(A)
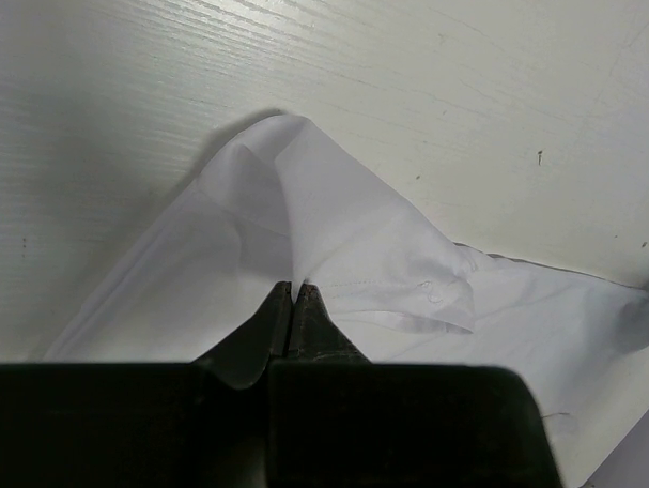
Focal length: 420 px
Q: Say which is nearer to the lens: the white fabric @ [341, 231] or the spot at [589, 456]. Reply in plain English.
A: Out of the white fabric @ [341, 231] and the spot at [589, 456], closest to the camera is the white fabric @ [341, 231].
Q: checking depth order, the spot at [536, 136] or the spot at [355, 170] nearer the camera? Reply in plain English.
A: In the depth comparison of the spot at [536, 136] and the spot at [355, 170], the closer one is the spot at [355, 170].
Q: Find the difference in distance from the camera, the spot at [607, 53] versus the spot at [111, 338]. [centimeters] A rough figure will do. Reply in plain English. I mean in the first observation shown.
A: The spot at [607, 53] is farther from the camera than the spot at [111, 338] by 5cm.
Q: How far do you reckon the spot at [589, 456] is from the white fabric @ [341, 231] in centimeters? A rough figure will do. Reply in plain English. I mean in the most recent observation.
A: A straight line from the spot at [589, 456] to the white fabric @ [341, 231] would be 73cm long.
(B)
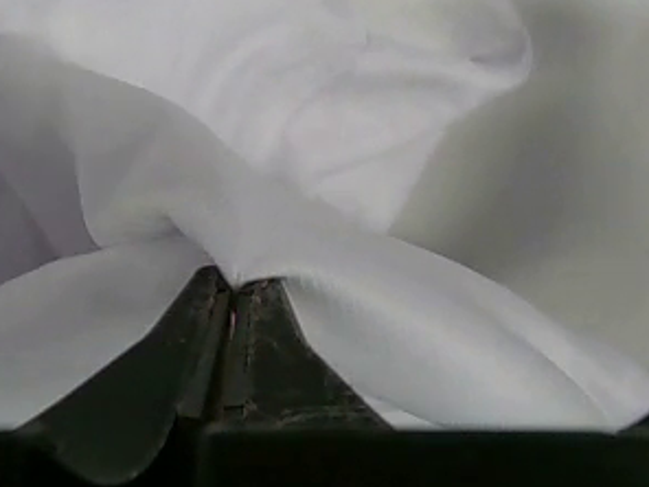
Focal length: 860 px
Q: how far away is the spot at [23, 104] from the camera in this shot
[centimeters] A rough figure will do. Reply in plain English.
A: Looking through the camera, the spot at [23, 104] is about 24cm away.
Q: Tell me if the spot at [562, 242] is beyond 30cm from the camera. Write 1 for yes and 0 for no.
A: 1
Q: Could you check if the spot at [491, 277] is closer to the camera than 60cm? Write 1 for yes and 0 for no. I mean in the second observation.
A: 1
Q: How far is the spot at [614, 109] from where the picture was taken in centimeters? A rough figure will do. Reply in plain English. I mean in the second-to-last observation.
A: The spot at [614, 109] is at a depth of 26cm.
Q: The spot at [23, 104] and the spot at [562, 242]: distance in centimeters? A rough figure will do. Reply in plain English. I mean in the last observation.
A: The distance of the spot at [23, 104] from the spot at [562, 242] is about 34cm.
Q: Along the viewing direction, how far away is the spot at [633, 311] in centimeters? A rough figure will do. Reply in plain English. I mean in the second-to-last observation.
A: The depth of the spot at [633, 311] is 44cm.
